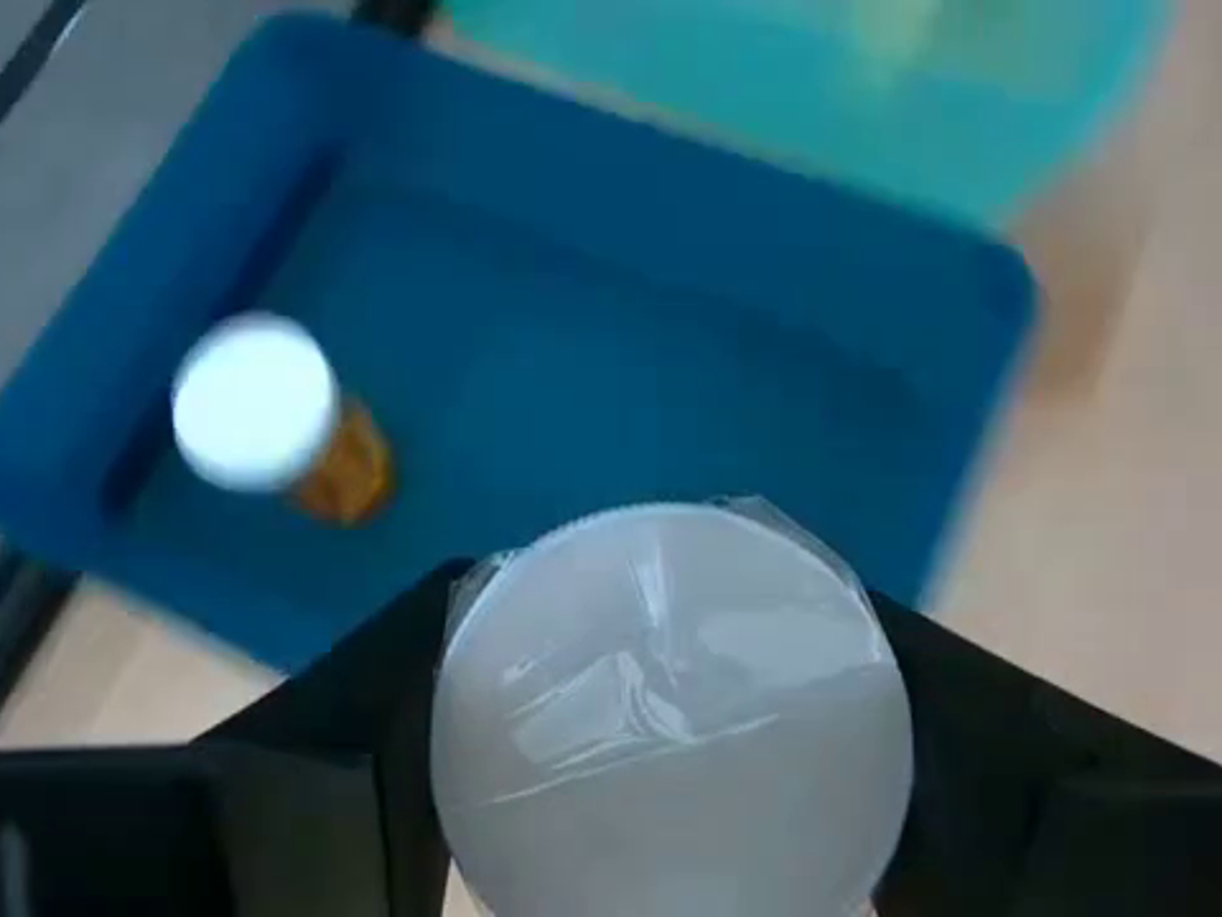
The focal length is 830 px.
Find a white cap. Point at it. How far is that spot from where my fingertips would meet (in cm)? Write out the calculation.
Where the fingertips would meet: pixel (659, 610), depth ≈ 11.0 cm
White cap: pixel (255, 385), depth ≈ 22.7 cm
Forward = object depth − fingertip depth = 22.7 − 11.0 = 11.7 cm
Right of the fingertips ≈ -10.0 cm
Down from the fingertips ≈ -4.1 cm
Distance = √(forward² + right² + down²) = √(11.7² + (-10.0)² + (-4.1)²) = 15.9 cm
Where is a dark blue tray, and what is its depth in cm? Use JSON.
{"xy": [630, 319], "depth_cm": 29.7}
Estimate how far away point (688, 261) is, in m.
0.294
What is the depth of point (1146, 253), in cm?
28.8
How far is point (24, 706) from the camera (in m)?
0.278
